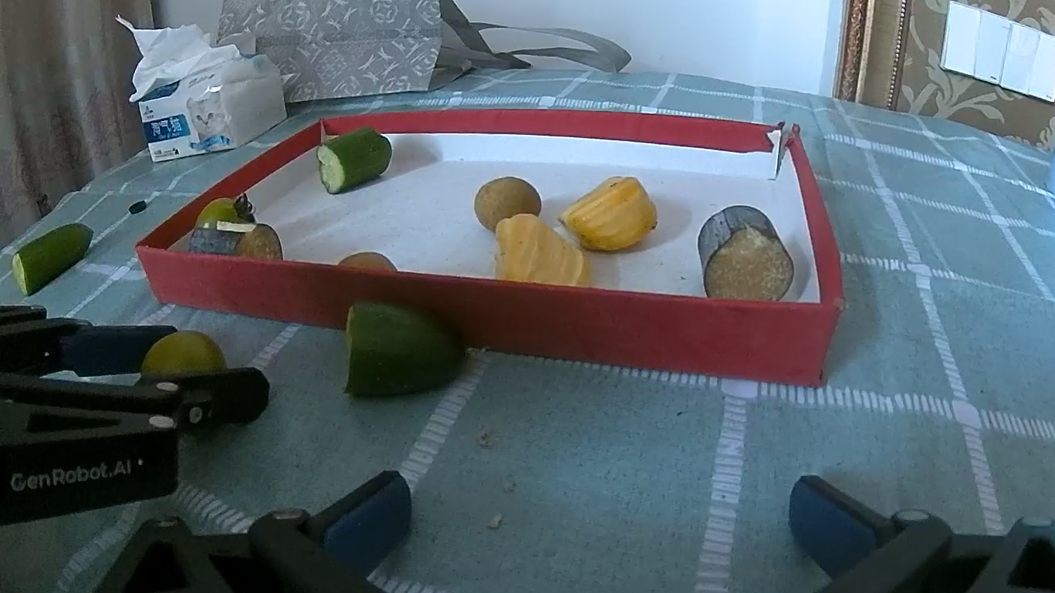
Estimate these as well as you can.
Q1. For my lab report, what is the width of the green fruit at (400, 352)? In mm, please.
A1. Around 28 millimeters, I'd say.

Q2. Distance of the tray at (645, 314) relative to the green fruit at (400, 352)? In mm, please.
A2. Estimated: 79 millimeters.

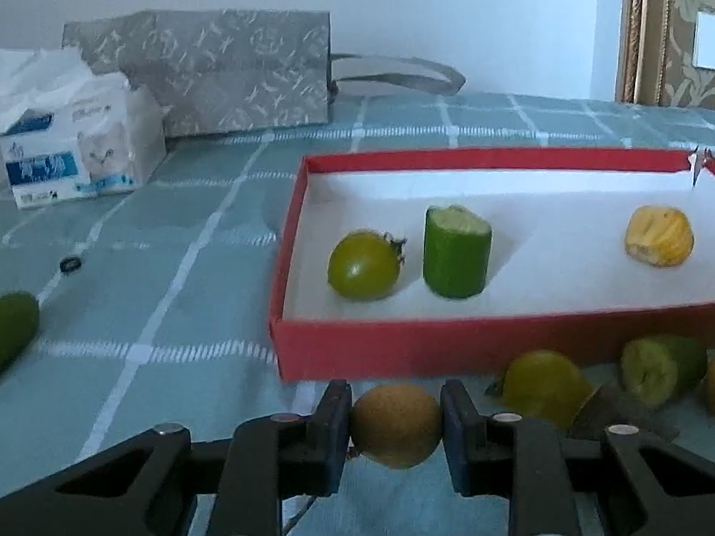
Q3. For my lab report, what is the width of the green tomato at (366, 258)? In mm, please.
A3. Around 34 millimeters, I'd say.

Q4. Distance of the red box at (370, 349) relative to the green tomato at (366, 258)? In mm, please.
A4. Estimated: 56 millimeters.

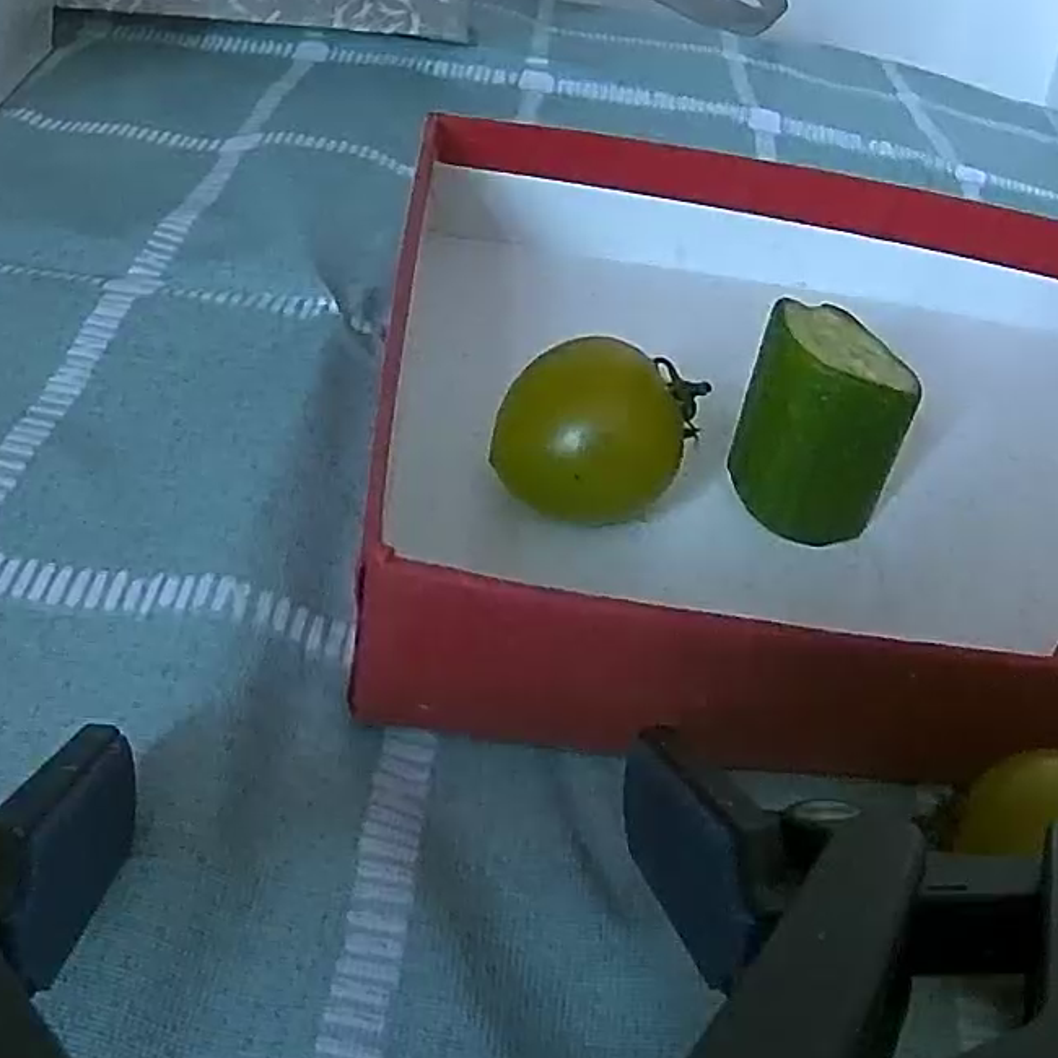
Q5. Distance of the red box at (461, 650) relative to the green tomato at (598, 422)? In mm, please.
A5. Estimated: 59 millimeters.

